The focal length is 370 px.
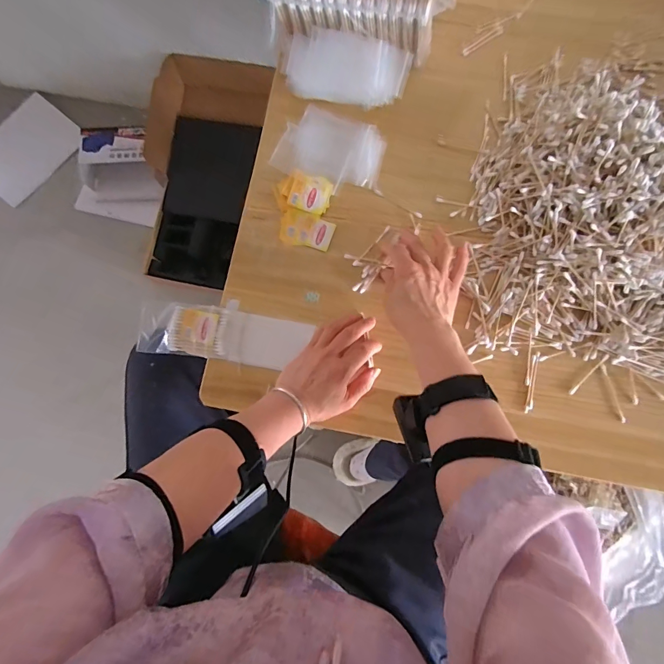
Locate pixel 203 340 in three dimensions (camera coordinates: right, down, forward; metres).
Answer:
(-0.167, 0.011, 0.486)

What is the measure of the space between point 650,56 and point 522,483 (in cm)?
67.8

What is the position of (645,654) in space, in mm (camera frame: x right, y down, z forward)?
(758, 779, 904)

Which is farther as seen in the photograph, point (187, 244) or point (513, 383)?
point (187, 244)

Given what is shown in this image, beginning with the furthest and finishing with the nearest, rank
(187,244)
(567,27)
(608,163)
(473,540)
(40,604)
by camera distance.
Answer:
(187,244), (567,27), (608,163), (473,540), (40,604)

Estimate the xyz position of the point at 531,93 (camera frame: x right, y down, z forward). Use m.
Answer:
(0.289, -0.345, 0.543)

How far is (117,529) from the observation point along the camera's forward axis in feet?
0.754

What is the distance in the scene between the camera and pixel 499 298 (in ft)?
1.608

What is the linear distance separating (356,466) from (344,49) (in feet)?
2.663

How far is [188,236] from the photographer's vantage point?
1167 mm

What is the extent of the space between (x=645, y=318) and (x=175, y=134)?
127.8cm

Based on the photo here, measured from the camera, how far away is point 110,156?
1.352 metres

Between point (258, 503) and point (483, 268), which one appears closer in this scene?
point (258, 503)

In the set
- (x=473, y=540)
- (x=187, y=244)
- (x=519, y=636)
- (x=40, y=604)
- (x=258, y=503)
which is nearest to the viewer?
(x=40, y=604)

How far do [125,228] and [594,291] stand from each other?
1.849 metres

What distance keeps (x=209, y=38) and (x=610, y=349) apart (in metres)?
2.104

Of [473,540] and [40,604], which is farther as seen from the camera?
[473,540]

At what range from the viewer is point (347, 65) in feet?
1.675

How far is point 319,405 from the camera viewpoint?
433mm

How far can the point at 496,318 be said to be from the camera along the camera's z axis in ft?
1.599

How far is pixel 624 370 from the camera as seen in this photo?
19.00 inches

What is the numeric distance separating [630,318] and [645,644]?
96.6 cm

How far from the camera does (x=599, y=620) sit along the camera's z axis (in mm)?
219
